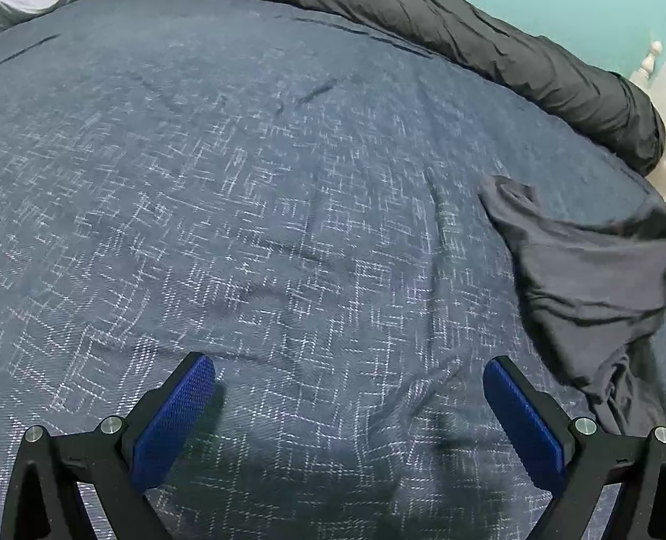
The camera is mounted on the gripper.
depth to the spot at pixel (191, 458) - 11 centimetres
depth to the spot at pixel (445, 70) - 60 centimetres
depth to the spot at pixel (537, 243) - 23 centimetres
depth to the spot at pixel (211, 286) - 16 centimetres
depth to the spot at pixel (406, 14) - 62 centimetres
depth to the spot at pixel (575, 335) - 18 centimetres
